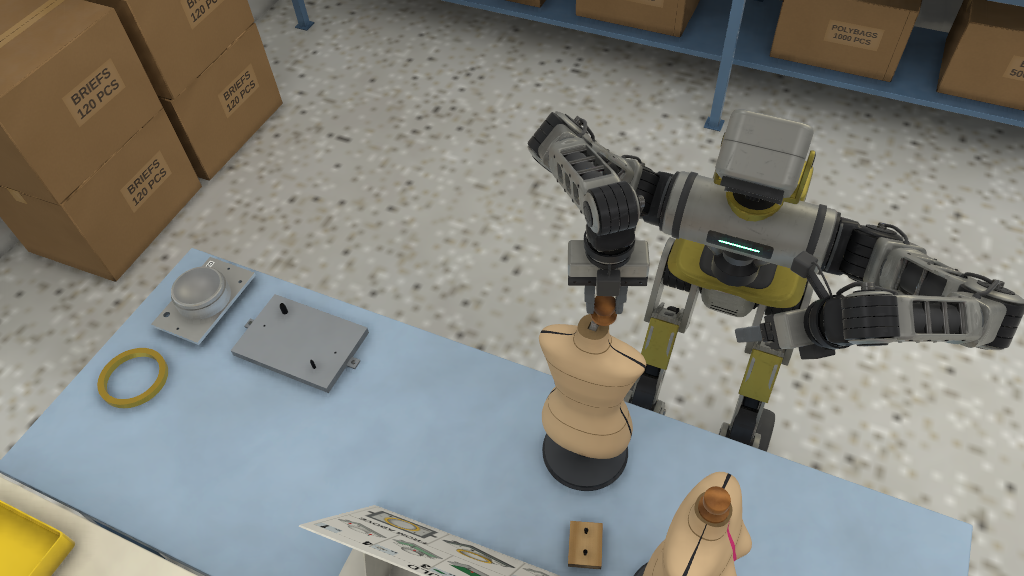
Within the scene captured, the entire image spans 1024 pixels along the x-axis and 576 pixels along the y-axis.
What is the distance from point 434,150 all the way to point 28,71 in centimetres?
142.0

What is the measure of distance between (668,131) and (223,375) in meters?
2.12

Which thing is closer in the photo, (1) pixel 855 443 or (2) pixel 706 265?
(2) pixel 706 265

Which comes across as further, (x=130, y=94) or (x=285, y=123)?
(x=285, y=123)

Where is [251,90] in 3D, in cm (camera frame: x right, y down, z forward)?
(-106.2, -80.5, 320.8)

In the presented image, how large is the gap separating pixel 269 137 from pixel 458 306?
1233 mm

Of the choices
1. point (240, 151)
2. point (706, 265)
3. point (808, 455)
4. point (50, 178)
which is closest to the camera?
point (706, 265)

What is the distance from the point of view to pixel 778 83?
3.36 meters

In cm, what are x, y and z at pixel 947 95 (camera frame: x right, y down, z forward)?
(161.9, -71.6, 292.5)

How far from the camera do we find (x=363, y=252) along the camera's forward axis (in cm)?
287.5

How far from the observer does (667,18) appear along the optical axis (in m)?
3.17

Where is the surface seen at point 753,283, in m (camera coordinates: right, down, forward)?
(0.520, -0.010, 1.694)

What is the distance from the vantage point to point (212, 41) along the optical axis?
9.604 feet

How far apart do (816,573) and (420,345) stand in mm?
902

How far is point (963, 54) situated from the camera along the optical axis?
2.79 m

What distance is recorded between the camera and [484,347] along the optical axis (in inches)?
102.13

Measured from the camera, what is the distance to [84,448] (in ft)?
5.31

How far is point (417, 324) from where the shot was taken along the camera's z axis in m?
2.66

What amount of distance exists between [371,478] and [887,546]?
3.178ft

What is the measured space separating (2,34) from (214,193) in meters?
0.88

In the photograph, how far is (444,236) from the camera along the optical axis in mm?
2905

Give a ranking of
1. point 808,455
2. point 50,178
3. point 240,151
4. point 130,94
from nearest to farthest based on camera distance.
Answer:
1. point 808,455
2. point 50,178
3. point 130,94
4. point 240,151

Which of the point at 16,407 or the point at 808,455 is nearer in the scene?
the point at 808,455
